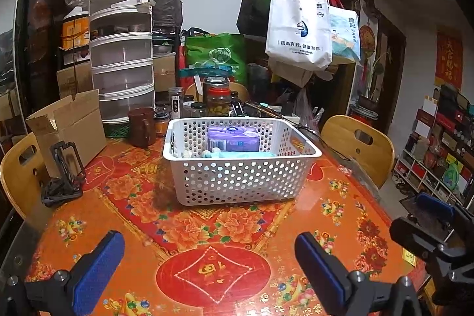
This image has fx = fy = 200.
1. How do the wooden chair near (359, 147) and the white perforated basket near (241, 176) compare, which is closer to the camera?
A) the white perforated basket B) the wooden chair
A)
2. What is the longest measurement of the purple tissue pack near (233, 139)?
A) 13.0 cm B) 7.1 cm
A)
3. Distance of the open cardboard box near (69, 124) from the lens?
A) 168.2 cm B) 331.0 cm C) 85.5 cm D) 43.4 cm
D)
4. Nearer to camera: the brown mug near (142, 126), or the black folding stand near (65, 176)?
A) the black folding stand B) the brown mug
A)
